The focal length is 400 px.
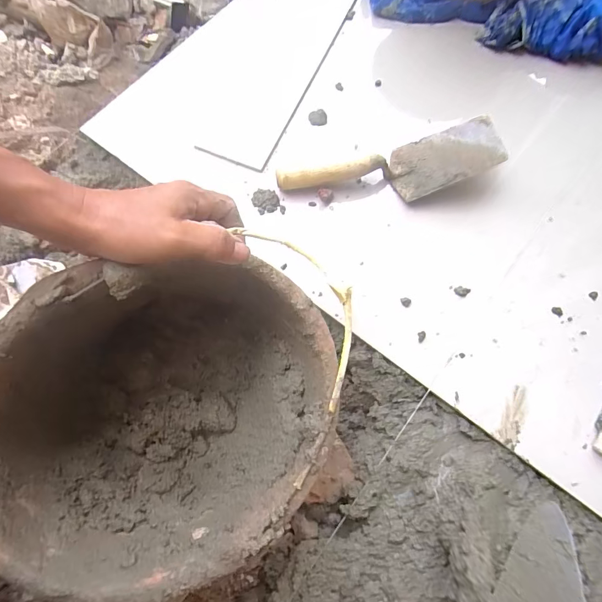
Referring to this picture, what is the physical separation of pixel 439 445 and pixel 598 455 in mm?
170

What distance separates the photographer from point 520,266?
512 millimetres

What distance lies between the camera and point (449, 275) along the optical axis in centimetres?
50.4

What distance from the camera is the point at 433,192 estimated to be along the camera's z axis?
52.1 cm

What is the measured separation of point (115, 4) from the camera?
0.785 metres

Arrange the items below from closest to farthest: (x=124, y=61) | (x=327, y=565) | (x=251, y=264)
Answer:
1. (x=251, y=264)
2. (x=327, y=565)
3. (x=124, y=61)

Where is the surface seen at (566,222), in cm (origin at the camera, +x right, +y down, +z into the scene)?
(35.9, -10.7, 53.6)

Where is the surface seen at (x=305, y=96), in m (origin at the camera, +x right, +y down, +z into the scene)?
(0.006, -0.302, 0.585)

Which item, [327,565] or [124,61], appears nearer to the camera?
[327,565]

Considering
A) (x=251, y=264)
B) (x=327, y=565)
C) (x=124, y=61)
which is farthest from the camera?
(x=124, y=61)

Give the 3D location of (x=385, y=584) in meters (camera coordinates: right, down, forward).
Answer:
(0.085, 0.285, 0.399)

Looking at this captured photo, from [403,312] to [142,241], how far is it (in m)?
0.329

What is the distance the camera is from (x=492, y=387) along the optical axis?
0.465 metres

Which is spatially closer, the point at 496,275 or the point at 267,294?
the point at 267,294

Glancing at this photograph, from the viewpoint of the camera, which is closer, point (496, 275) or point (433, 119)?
point (496, 275)

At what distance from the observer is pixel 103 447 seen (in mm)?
395

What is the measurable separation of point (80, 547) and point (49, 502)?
0.048m

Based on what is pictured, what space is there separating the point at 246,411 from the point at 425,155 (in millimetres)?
404

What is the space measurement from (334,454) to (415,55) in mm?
649

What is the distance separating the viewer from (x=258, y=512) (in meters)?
0.320

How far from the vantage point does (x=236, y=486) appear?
1.198 ft

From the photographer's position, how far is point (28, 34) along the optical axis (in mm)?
684

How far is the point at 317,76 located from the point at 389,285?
346 mm
